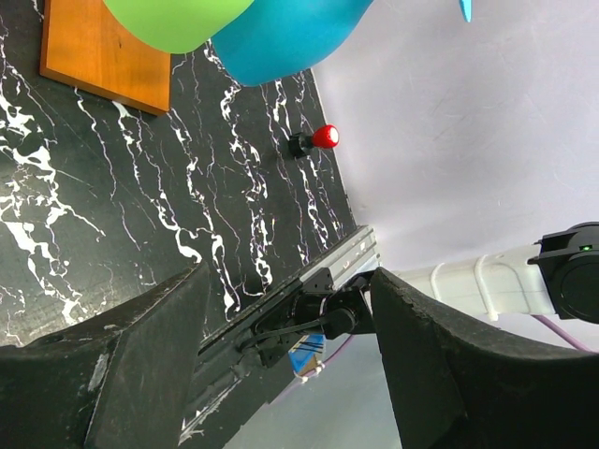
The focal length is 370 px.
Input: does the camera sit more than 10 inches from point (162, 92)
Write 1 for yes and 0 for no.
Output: 1
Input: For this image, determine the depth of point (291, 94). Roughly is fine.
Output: about 24 inches
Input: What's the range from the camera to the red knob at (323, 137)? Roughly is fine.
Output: about 22 inches
